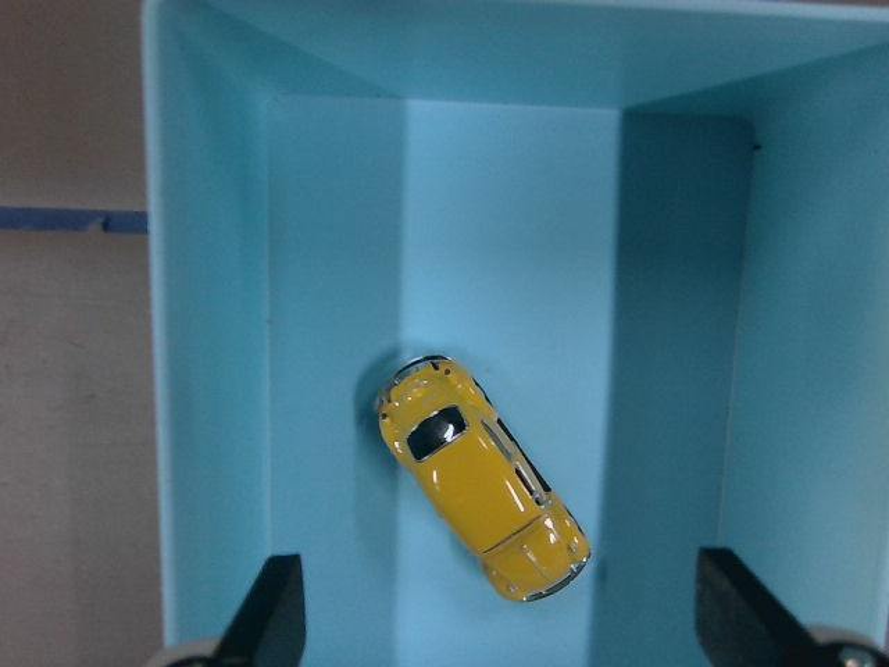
> For my lab report, what is the width of the yellow beetle car?
(A) 4 centimetres
(B) 3 centimetres
(A) 4 centimetres
> What's the real length of the yellow beetle car, longest dimension?
(A) 12 centimetres
(B) 6 centimetres
(A) 12 centimetres
> What is the depth value of the yellow beetle car?
(A) 27 centimetres
(B) 17 centimetres
(A) 27 centimetres
